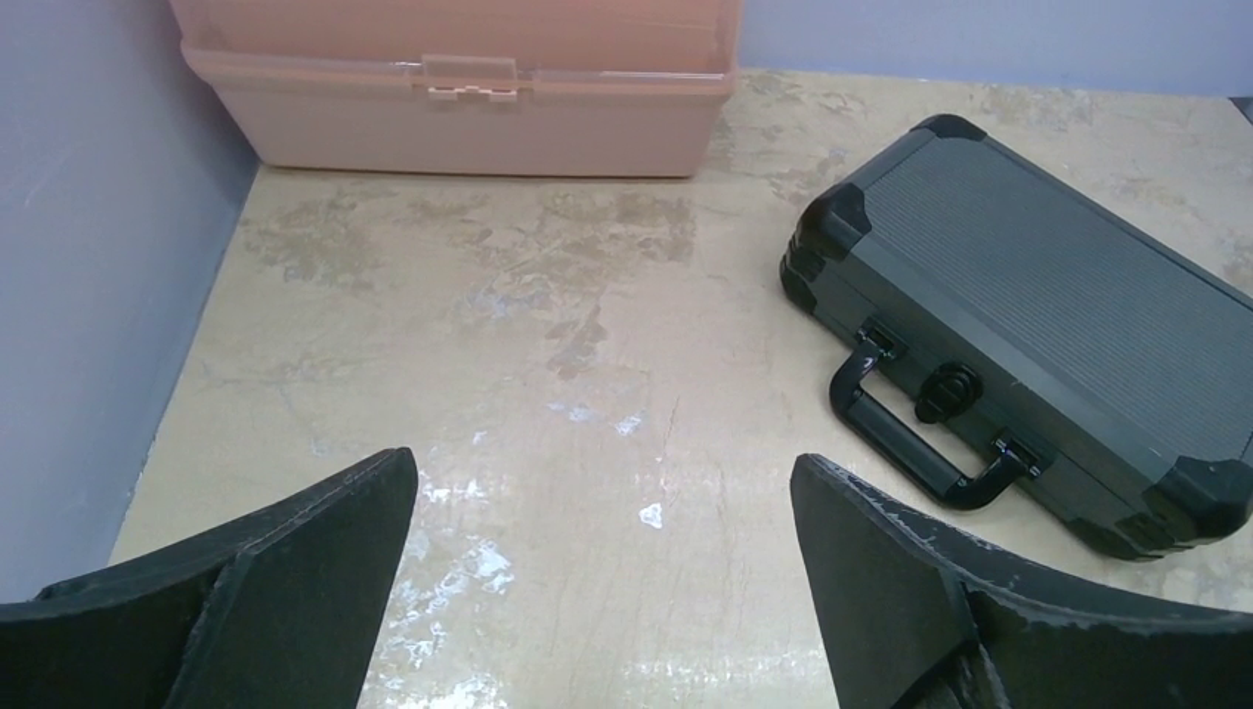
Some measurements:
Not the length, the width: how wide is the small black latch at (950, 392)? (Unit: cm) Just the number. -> 3.4
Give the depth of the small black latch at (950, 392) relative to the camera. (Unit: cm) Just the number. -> 45.2
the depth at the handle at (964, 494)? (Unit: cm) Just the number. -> 44.3
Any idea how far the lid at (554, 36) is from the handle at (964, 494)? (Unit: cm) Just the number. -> 44.4
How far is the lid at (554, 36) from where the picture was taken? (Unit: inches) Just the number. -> 18.6
